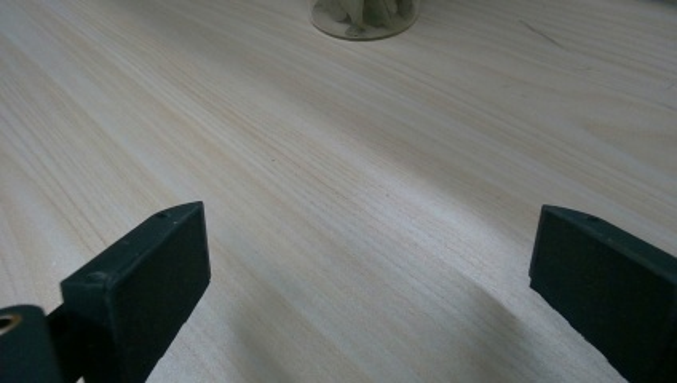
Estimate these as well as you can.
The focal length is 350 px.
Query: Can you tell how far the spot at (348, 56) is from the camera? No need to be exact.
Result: 18 cm
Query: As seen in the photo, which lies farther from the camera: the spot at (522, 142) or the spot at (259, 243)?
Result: The spot at (522, 142)
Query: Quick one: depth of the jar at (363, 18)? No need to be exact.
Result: 19 cm
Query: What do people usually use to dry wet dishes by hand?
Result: A dish towel
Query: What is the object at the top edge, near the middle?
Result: A clear container with something inside
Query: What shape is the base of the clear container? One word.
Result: Round
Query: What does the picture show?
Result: Two dark gripper fingers are held open over a light wood-grain surface, with the bottom of a clear container visible at the top edge.
